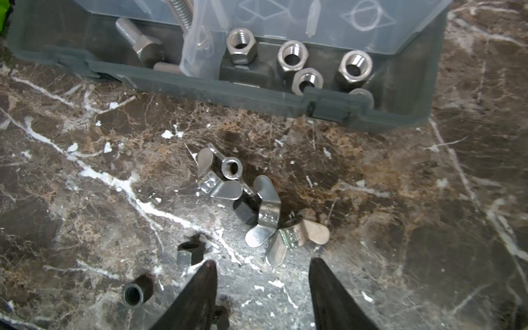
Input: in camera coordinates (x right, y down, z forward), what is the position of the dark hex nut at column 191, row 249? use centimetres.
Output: (-5.9, 6.6, 15.1)
